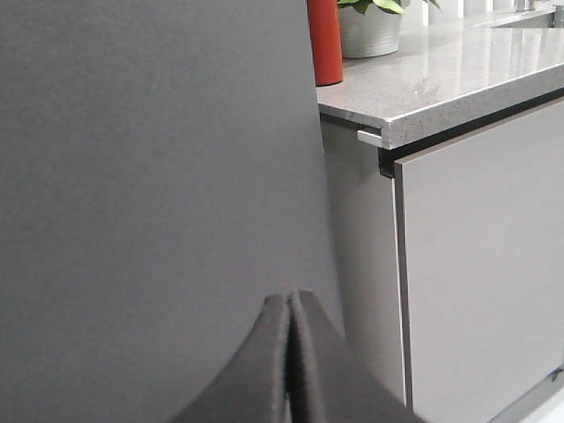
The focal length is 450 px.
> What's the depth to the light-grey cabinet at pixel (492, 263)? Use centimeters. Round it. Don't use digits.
Eighty-five centimetres
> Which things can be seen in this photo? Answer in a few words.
Cabinets, countertop, red cylinder, potted plant, gripper
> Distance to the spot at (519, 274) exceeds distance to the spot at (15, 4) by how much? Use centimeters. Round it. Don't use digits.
Fifty-four centimetres
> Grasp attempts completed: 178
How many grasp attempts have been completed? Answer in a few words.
178 grasp attempts
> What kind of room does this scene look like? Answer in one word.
Kitchen
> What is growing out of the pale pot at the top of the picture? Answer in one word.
Plant
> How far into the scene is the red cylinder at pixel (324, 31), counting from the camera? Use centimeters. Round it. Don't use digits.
Seventy-eight centimetres
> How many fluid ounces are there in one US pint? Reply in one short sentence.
There are 16 fluid ounces in one US pint.
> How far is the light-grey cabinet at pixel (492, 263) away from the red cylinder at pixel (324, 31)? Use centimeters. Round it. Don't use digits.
Fifty-two centimetres
